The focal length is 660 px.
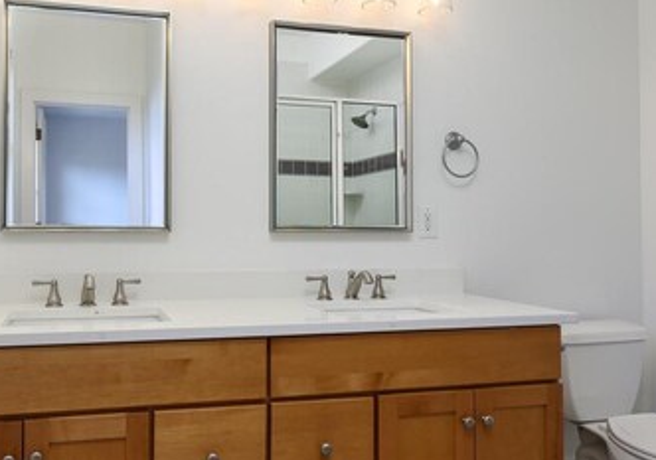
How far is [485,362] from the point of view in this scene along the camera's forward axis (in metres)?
1.87

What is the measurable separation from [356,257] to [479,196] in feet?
1.77

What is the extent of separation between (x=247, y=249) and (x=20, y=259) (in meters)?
0.72

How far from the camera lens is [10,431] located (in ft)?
4.80

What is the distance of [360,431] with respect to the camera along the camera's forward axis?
1.74m

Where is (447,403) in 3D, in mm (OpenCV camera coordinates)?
(324, 476, 1826)

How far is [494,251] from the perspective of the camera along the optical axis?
2.52m

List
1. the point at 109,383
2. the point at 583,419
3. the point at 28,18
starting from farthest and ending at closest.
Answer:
the point at 583,419
the point at 28,18
the point at 109,383

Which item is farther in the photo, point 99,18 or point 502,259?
point 502,259

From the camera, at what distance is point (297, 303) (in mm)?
2111

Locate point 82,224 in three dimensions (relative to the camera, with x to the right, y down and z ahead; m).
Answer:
(-0.78, -0.02, 2.03)

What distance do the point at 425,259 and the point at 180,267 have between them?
2.91ft

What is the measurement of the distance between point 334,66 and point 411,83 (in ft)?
0.98

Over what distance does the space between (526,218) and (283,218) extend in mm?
969

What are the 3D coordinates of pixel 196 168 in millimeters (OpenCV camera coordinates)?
(-441, -205, 2166)

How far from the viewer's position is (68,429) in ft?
4.93

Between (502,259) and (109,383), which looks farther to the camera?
(502,259)

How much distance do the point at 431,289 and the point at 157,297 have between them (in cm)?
97

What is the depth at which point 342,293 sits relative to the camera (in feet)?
7.53

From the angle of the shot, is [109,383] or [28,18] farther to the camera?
[28,18]

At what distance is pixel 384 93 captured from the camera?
238 centimetres

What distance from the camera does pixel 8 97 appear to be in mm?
1969

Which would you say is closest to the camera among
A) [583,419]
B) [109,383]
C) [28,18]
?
[109,383]
